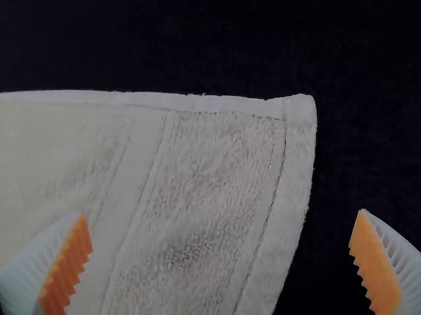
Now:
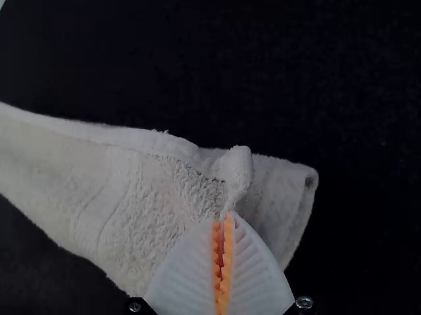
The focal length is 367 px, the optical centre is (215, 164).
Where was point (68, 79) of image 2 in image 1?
out of view
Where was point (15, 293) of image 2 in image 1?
out of view
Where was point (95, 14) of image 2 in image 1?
out of view
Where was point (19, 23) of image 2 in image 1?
out of view
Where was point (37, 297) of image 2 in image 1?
out of view
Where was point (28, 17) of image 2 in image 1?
out of view
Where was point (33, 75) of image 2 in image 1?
out of view
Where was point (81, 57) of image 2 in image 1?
out of view
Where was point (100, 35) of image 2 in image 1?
out of view
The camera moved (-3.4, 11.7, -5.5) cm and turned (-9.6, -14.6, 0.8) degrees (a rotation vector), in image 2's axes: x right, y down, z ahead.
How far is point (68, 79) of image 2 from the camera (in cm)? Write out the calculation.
Same point in image 1: out of view, so can't triangulate
Estimated depth ≈ 31.8 cm
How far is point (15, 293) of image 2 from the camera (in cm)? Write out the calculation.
Same point in image 1: out of view, so can't triangulate
Estimated depth ≈ 31.4 cm
